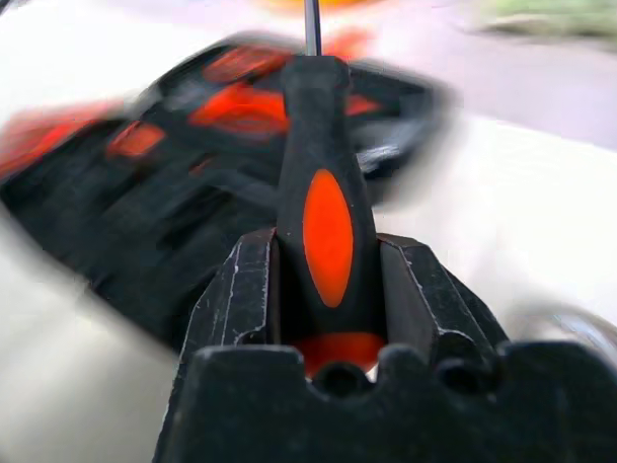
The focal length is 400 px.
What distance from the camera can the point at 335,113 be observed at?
0.103 m

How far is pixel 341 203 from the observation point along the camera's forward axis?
9.3 centimetres

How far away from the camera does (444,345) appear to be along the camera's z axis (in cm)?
6.3

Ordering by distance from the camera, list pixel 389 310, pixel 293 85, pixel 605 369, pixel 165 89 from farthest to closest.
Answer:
pixel 165 89 > pixel 293 85 > pixel 389 310 > pixel 605 369

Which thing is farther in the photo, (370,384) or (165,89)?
(165,89)

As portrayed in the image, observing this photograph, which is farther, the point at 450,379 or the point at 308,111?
the point at 308,111

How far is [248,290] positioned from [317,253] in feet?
0.079

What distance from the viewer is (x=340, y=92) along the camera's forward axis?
10.6cm

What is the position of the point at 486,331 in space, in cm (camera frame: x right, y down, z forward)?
(2.9, 1.6, 6.6)

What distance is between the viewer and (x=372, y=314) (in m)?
0.089

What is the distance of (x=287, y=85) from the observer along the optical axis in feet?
0.363

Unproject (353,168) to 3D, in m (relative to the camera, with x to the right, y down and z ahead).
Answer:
(0.011, -0.015, 0.098)

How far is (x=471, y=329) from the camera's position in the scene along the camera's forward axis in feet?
0.212

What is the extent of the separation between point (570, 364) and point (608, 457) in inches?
0.62

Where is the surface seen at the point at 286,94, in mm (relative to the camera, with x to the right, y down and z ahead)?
(-6, -38, 111)

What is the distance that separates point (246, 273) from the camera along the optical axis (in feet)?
0.242

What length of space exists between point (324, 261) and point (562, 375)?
0.153 ft

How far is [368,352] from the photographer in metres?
0.086

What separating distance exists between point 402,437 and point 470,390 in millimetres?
18

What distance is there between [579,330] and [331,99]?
0.180 metres

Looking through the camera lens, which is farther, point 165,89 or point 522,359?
point 165,89

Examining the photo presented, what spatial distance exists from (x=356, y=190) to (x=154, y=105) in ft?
0.966

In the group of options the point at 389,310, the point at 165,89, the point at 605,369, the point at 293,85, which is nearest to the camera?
the point at 605,369
